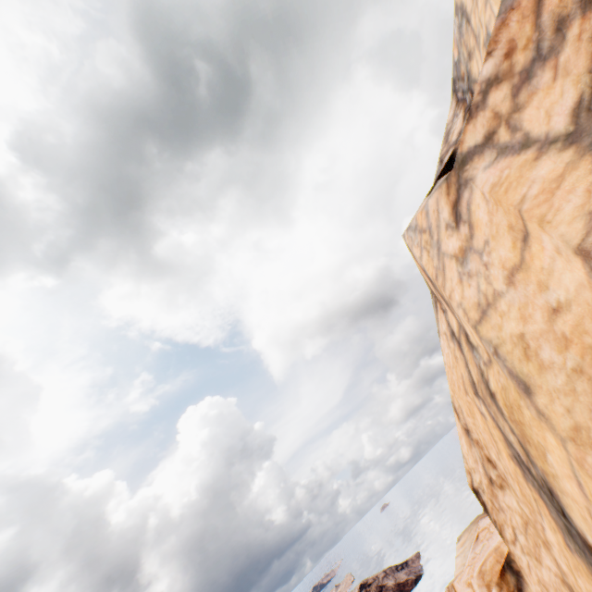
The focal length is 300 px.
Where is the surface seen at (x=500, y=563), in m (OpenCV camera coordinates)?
(6.22, 8.13, 8.98)

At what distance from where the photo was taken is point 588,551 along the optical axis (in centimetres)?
260

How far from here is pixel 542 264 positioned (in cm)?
207

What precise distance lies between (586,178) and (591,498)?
2.18 m

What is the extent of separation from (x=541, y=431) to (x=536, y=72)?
275 centimetres

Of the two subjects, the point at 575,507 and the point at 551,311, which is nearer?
the point at 551,311

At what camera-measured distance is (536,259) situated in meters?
2.13

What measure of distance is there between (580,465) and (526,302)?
1163 millimetres

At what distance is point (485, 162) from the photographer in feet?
8.74

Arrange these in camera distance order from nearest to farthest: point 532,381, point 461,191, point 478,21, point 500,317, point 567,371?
point 567,371, point 532,381, point 500,317, point 461,191, point 478,21

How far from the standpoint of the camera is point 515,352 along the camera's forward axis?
2.57 meters

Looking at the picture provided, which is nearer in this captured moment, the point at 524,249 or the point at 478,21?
the point at 524,249

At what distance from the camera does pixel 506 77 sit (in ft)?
7.56

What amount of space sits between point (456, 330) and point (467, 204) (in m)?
2.65

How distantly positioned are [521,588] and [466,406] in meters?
3.39

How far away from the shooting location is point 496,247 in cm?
260

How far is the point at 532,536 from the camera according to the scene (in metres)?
4.75

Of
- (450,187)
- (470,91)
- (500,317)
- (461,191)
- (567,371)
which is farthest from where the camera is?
(470,91)

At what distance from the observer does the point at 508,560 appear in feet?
18.9

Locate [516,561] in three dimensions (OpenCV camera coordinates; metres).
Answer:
(4.14, 4.97, 5.55)

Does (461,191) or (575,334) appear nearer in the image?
(575,334)

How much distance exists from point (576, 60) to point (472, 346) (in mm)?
3205

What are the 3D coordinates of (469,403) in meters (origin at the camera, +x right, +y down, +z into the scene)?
(3.08, 1.91, 5.26)
